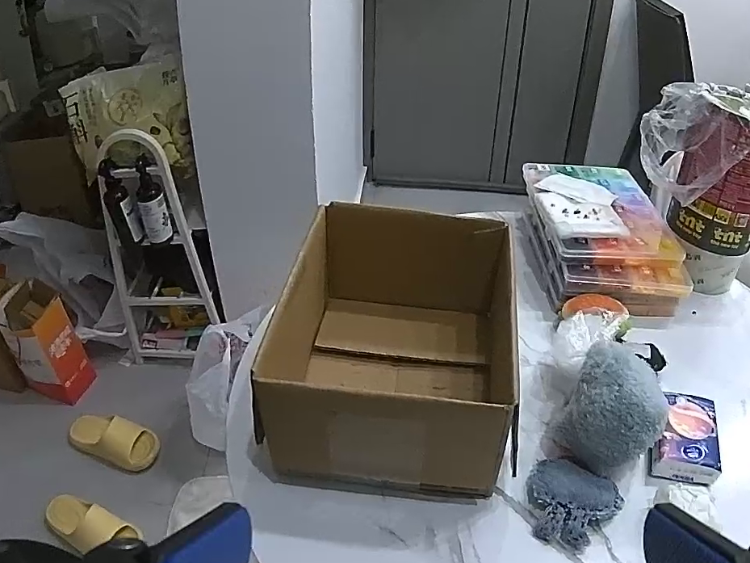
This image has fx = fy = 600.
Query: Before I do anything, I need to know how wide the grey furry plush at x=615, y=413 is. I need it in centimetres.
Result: 6.5
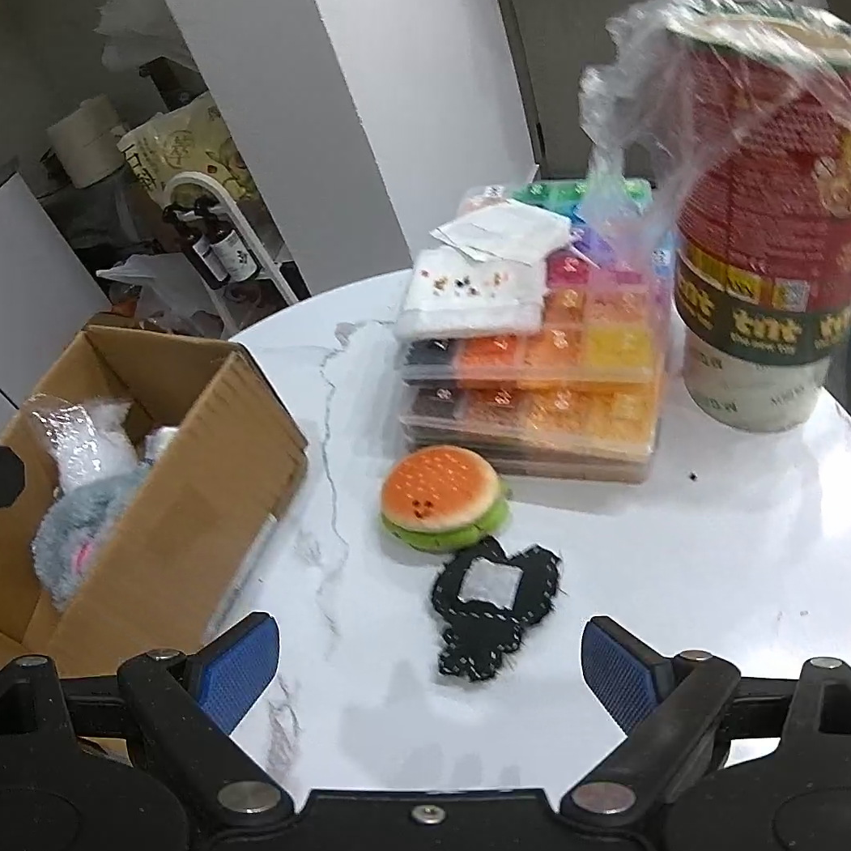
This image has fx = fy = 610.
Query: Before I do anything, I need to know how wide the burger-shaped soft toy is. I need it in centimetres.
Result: 5.9
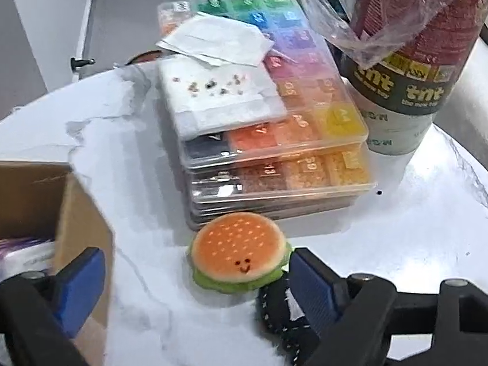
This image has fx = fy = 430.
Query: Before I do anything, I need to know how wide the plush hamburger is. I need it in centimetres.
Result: 6.3
